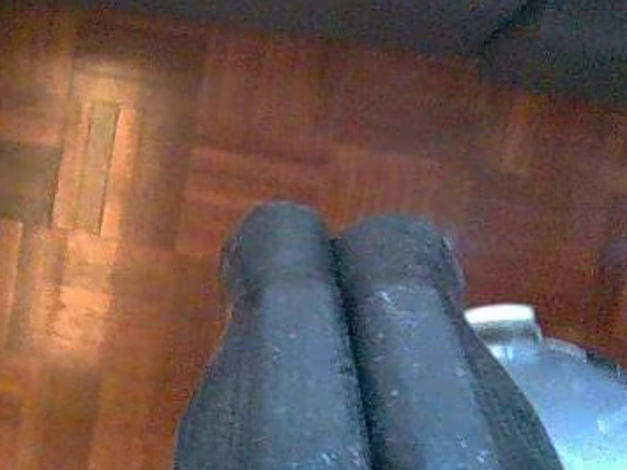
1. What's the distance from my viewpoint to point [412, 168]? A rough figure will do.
around 0.69 meters
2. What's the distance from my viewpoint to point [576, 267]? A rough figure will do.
around 0.69 meters
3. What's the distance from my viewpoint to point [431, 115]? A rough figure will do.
around 0.68 meters
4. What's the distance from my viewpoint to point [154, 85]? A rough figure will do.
around 0.70 meters
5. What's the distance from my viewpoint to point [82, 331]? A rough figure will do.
around 0.72 meters
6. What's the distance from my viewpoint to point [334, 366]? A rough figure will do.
around 0.06 meters
